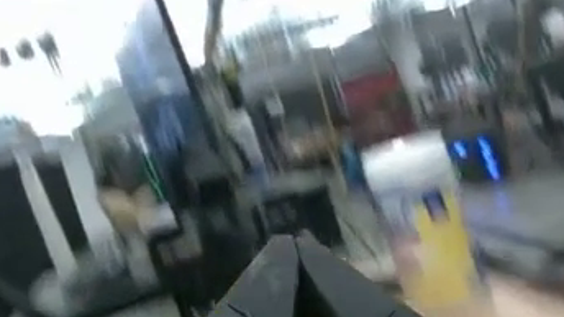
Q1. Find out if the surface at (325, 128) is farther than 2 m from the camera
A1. yes

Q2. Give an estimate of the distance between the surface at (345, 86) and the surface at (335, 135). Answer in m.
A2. 0.420 m

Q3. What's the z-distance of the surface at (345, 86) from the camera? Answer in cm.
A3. 452.8 cm

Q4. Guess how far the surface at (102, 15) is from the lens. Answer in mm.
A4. 3882 mm

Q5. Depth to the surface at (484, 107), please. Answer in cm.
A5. 443.5 cm

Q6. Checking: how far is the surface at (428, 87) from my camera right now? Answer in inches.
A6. 176.2 in

